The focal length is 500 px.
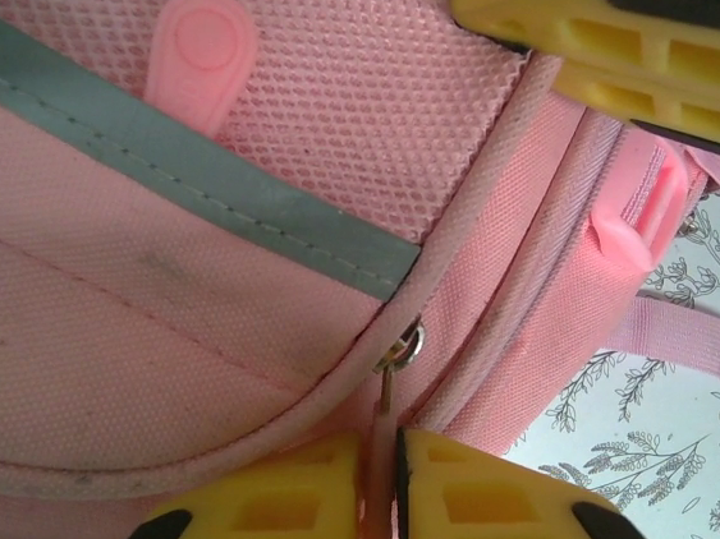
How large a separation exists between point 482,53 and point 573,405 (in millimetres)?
171

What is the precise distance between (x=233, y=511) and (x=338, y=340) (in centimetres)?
2.8

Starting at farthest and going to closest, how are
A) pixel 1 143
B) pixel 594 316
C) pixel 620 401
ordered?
1. pixel 620 401
2. pixel 594 316
3. pixel 1 143

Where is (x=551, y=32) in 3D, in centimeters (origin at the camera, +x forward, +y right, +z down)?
(6.4, 2.5, -3.1)

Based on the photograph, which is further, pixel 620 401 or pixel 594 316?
pixel 620 401

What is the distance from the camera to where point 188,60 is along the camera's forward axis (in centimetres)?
7.0

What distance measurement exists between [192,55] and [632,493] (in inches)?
9.41

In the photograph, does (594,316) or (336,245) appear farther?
(594,316)

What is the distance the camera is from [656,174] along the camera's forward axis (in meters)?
0.120

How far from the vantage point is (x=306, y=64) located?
0.250 feet

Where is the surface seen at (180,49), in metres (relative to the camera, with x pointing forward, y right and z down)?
(0.071, -0.025, -0.031)

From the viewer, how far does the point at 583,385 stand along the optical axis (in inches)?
8.25

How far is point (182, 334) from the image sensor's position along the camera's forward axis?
0.246 ft

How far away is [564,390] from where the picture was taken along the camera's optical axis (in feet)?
0.683

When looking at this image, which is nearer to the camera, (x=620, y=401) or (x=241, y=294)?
(x=241, y=294)

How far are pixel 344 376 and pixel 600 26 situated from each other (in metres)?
0.060

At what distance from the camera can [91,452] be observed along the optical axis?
7.1 centimetres

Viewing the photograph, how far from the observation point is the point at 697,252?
0.723 feet

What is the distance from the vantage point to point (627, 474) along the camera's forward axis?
21.3 cm

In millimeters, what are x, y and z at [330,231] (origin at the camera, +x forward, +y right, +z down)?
(76, -4, -6)

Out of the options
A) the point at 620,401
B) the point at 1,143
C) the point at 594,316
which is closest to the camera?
the point at 1,143
